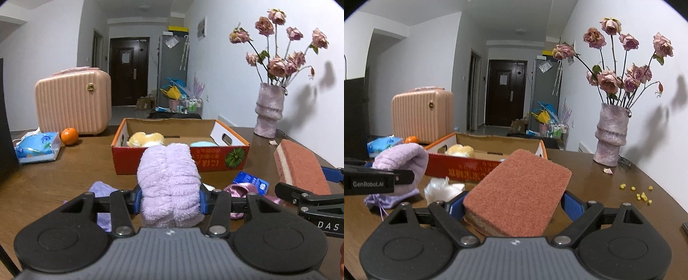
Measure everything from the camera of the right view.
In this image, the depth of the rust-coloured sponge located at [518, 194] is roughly 0.12 m.
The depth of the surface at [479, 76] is 3.84 m.
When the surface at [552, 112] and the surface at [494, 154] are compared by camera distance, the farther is the surface at [552, 112].
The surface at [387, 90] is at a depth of 2.54 m.
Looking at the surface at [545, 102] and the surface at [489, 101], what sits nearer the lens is the surface at [545, 102].
